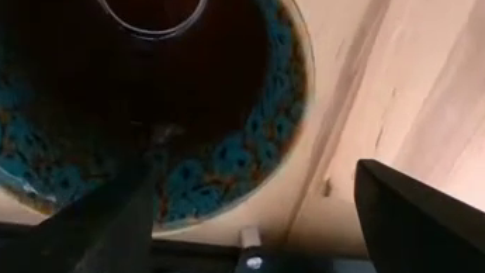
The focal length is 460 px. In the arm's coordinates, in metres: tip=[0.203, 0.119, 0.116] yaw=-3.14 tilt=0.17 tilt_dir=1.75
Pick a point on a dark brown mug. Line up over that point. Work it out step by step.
Dark brown mug: at (115, 54)
Where the gripper would land: (233, 12)
Error right in the image: about -0.055 m
Error up in the image: about -0.019 m
Image right, in the arm's axes = (cos(yaw), sin(yaw)) = (cos(-3.14), sin(-3.14)) = (-1.000, -0.002)
Image up, in the arm's axes = (-sin(yaw), cos(yaw)) = (0.002, -1.000)
Move = error right * image right + error up * image up = -0.055 * (-1.000, -0.002) + (-0.019) * (0.002, -1.000) = (0.055, 0.019) m
Target = tip + move = (0.203, 0.119) + (0.055, 0.019) = (0.258, 0.138) m
Length of the move = sqrt(0.055^2 + 0.019^2) = 0.058 m
Lined up before the move (within 0.02 m)? 0.058 >= 0.02, so no
